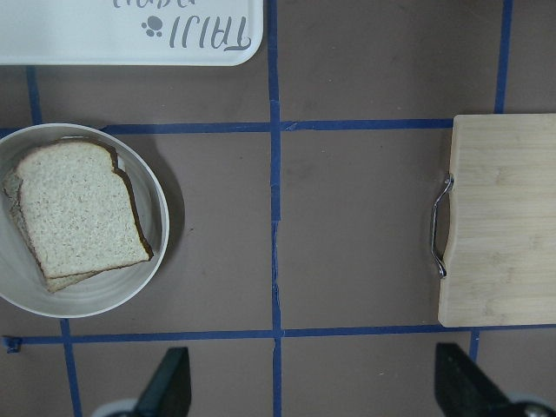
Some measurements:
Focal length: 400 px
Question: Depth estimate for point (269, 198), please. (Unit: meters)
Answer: About 0.442 m

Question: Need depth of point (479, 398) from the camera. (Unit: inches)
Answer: About 4.4 in

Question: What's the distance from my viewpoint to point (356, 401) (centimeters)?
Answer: About 49.9 cm

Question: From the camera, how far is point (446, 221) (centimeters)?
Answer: About 45.1 cm

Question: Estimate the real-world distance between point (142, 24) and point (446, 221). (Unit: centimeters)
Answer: About 38.0 cm

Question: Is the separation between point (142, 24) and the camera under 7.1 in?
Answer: No

